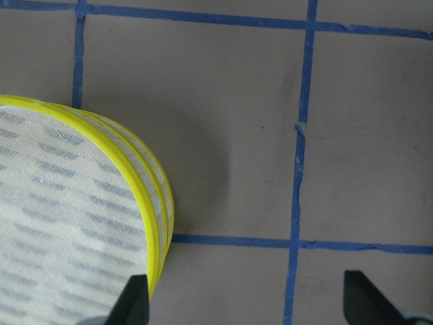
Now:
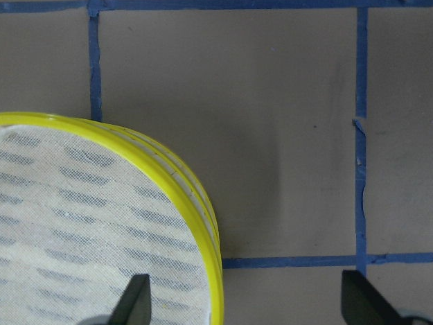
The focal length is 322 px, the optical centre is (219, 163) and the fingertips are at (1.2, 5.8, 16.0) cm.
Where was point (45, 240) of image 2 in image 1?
[22, 201]
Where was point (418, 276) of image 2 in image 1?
[343, 261]
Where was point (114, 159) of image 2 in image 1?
[83, 139]
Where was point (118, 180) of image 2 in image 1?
[85, 156]
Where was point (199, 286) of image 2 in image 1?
[144, 247]
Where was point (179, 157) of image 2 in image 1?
[145, 144]
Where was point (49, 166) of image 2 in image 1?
[30, 141]
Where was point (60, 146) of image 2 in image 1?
[40, 125]
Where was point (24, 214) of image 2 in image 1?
[7, 178]
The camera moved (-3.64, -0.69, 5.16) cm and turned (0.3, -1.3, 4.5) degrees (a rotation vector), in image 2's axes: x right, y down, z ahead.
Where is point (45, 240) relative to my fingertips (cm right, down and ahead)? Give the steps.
Same point in image 1: (22, 201)
Lens distortion: small
Without the rotation = (22, 201) rotated by (-0.3, 1.3, -4.5) degrees = (35, 217)
Shift in y = 217 - 240 = -23 px
Pixels from centre = 217 - 163 = 54 px
Depth = (focal length × move down - pixels from centre × move ahead) / shift = (322 × (-0.69) - 54 × 5.16) / (-23) = (-222.18 - 278.64) / (-23) = -500.82 / (-23) = 21.8 cm
Right of the camera = (x - centre x) × depth / focal length = (45 - 219) × 21.8 / 322 = -11.8 cm
Down from the camera = (y - centre y) × depth / focal length = (240 - 163) × 21.8 / 322 = 5.2 cm
From the fingertips = (right, down, depth) - fingertips = (-11.8, 5.2, 21.8) - (1.2, 5.8, 16.0) = (-13.0, -0.6, 5.8) cm
If I closed now, would that point be between the fingertips? no
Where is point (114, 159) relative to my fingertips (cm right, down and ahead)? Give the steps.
Same point in image 1: (83, 139)
Lens distortion: small
Without the rotation = (83, 139) rotated by (-0.3, 1.3, -4.5) degrees = (90, 151)
Shift in x = 90 - 114 = -24 px
Pixels from centre = 90 - 219 = -129 px
Depth = (focal length × move right - pixels from centre × move ahead) / shift = (322 × (-3.64) - (-129) × 5.16) / (-24) = (-1172.08 - (-665.64)) / (-24) = -506.44 / (-24) = 21.1 cm
Right of the camera = (x - centre x) × depth / focal length = (114 - 219) × 21.1 / 322 = -6.9 cm
Down from the camera = (y - centre y) × depth / focal length = (159 - 163) × 21.1 / 322 = -0.3 cm
From the fingertips = (right, down, depth) - fingertips = (-6.9, -0.3, 21.1) - (1.2, 5.8, 16.0) = (-8.1, -6.1, 5.1) cm
If I closed now, would that point be between the fingertips? no
